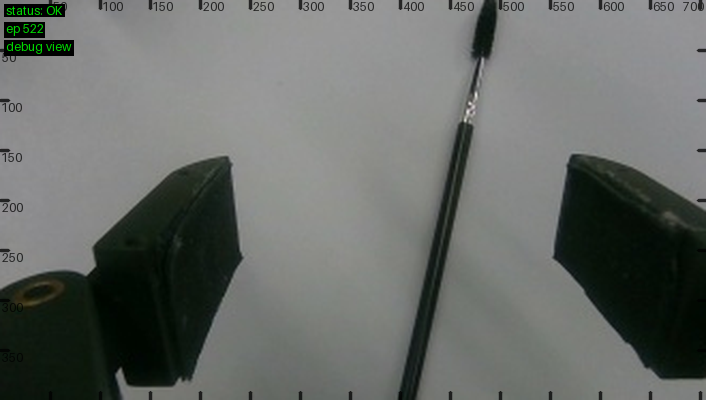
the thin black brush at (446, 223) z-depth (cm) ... 16.4
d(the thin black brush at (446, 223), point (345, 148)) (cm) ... 4.7
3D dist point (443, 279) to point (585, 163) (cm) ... 7.6
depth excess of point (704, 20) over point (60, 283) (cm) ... 10.5
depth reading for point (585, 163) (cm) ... 9.5
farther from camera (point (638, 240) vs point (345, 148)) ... point (345, 148)
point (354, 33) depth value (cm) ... 19.2
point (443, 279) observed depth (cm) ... 16.0
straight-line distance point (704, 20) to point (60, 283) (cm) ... 22.6
